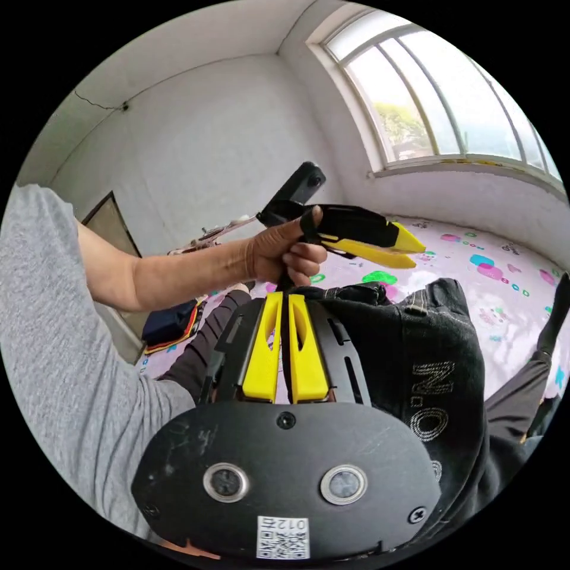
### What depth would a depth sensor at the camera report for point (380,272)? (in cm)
103.6 cm or so.

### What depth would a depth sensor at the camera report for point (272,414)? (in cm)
4.7 cm or so.

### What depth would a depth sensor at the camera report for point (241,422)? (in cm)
4.4 cm or so.

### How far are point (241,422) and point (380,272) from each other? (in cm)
roughly 120.0 cm

